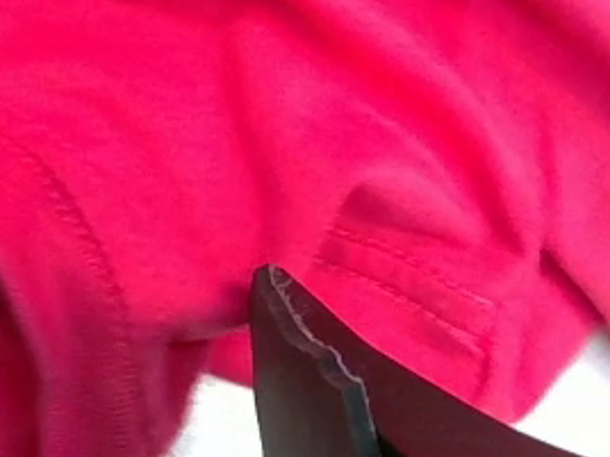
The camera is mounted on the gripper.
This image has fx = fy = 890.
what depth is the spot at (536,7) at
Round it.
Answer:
6 in
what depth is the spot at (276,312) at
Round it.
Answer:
5 in
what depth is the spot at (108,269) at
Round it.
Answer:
5 in
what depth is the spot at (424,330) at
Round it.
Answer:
7 in
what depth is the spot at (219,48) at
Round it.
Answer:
6 in
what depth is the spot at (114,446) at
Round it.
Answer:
6 in
